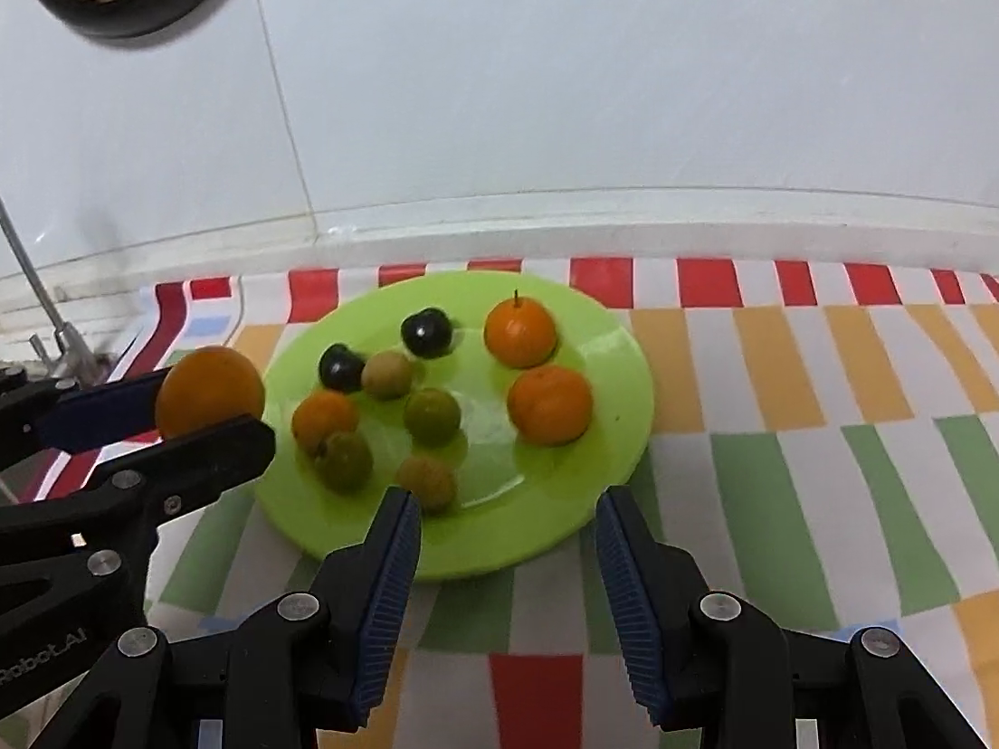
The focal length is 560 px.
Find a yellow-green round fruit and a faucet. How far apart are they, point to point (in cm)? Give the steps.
Yellow-green round fruit: pixel (432, 414), depth ≈ 27.2 cm
Faucet: pixel (74, 356), depth ≈ 35.6 cm
Offset in the image plane ≈ 31.9 cm
Depth offset = 35.6 - 27.2 = 8.4 cm
Distance = sqrt(offset in the image plane^2 + depth offset^2) = sqrt(31.9^2 + 8.4^2) = 33.0 cm
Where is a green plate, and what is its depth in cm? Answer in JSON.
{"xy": [522, 496], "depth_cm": 24.8}
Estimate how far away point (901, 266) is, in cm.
35.4
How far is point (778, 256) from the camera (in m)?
0.365
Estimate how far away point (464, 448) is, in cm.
27.8
